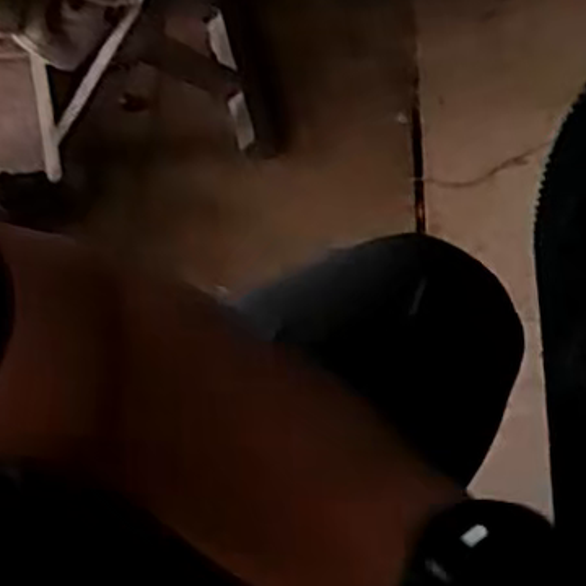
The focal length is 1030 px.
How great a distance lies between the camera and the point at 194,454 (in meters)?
0.368

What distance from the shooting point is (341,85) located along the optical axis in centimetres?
121.7

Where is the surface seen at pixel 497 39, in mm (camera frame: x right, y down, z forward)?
(246, -304, 1238)

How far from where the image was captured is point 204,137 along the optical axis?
3.960ft

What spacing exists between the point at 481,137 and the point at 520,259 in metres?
0.146

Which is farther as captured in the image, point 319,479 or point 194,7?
point 194,7

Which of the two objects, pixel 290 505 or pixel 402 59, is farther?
pixel 402 59

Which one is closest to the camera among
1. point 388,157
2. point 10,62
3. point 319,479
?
point 319,479

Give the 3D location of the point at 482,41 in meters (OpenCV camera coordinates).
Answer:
(0.229, -0.303, 1.244)

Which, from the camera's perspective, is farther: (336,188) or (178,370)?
(336,188)

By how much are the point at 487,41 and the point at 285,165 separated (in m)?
0.298

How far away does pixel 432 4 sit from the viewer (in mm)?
1230

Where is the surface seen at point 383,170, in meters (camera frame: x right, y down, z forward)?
(0.098, -0.132, 1.115)

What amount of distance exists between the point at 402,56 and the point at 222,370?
2.833 feet

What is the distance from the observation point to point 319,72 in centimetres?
122.3

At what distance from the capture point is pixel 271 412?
373mm

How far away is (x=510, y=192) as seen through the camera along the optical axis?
1.122m

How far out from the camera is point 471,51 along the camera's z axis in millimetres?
1253

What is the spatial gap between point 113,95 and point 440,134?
37.9 cm

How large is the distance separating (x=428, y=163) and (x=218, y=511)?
80.6 cm

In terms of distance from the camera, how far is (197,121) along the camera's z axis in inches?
47.40

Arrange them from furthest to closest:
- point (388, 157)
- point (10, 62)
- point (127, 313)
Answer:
1. point (10, 62)
2. point (388, 157)
3. point (127, 313)
